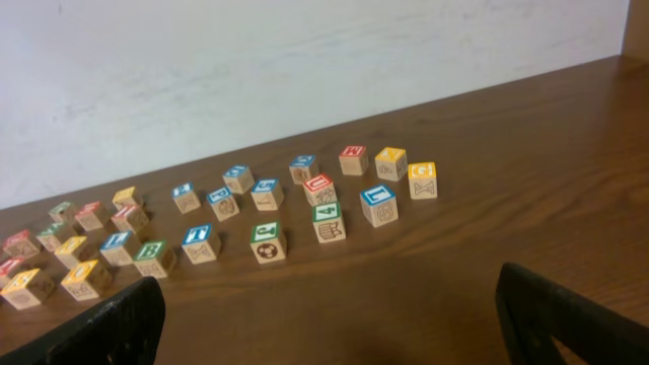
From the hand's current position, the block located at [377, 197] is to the right.
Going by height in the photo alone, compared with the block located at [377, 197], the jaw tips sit lower.
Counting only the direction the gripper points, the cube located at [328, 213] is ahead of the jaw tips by 23 cm.
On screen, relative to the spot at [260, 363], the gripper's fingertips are higher.
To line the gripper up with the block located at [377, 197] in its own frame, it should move 6 cm right and 9 cm down.
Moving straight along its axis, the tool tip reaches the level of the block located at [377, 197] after 24 cm.
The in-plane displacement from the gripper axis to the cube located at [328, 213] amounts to 1 cm right and 10 cm down.
